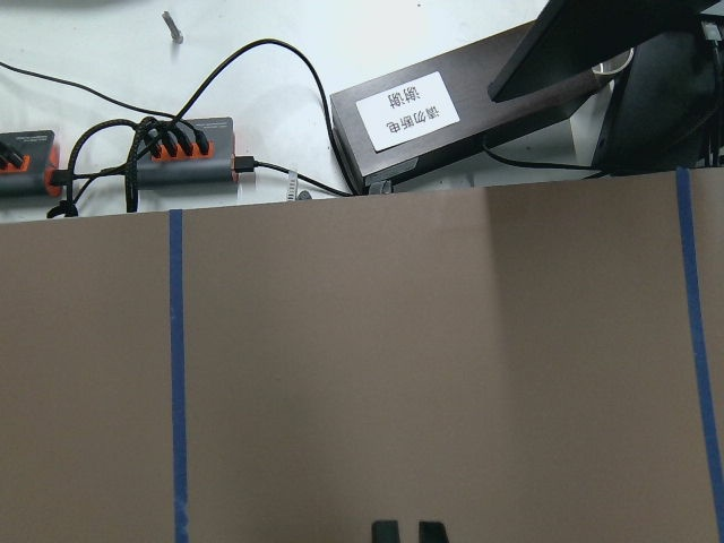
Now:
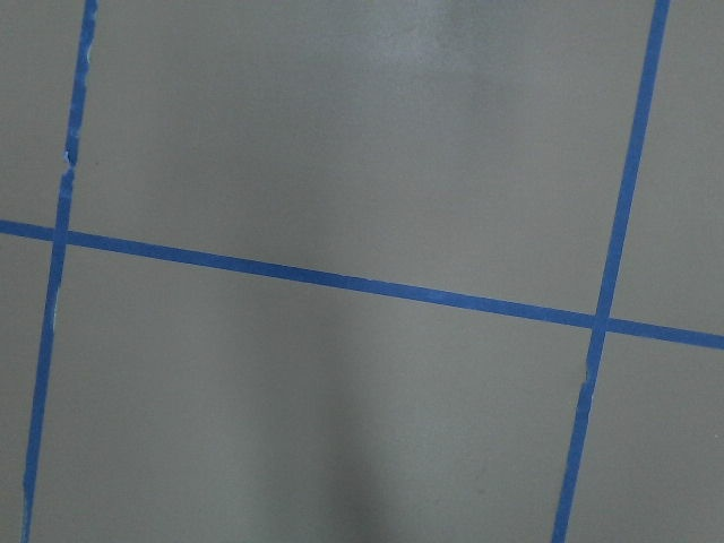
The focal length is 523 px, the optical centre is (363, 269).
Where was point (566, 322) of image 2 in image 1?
out of view
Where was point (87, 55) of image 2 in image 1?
out of view
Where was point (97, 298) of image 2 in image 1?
out of view
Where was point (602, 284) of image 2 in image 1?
out of view
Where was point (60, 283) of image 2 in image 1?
out of view
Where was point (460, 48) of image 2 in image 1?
[538, 474]
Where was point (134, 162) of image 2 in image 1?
out of view
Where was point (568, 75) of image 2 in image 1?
[642, 476]
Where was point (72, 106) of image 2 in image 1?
out of view
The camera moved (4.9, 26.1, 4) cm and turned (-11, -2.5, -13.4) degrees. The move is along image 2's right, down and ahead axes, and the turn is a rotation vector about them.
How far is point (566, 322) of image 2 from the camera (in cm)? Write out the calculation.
Match in image 1: out of view, so can't triangulate
Depth by eye: about 38.0 cm
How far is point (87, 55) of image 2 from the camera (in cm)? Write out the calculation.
Match in image 1: out of view, so can't triangulate
Depth by eye: about 37.8 cm
